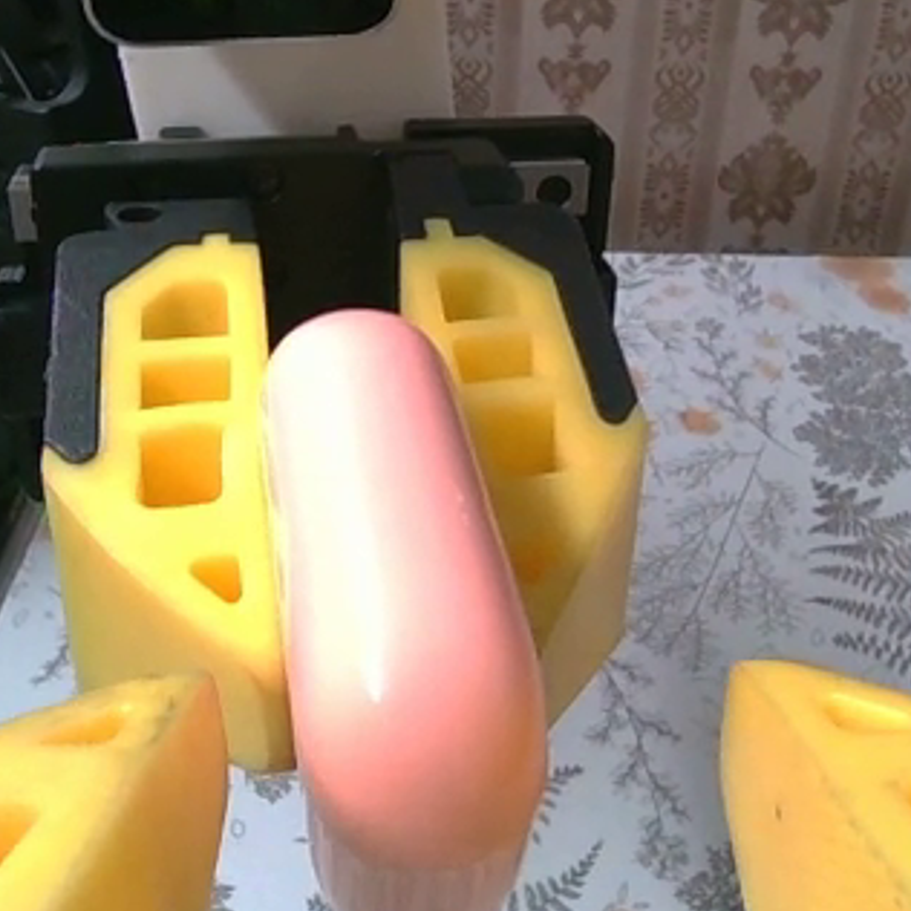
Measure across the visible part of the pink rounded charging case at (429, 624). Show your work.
True size ≈ 2.1 cm
Edge pixels: (286, 640), (524, 615)
Size in pixels = √((524 - 286)² + (640 - 615)²) = 239 px
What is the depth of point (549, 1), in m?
0.728
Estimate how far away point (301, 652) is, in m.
0.095
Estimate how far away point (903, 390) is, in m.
0.612
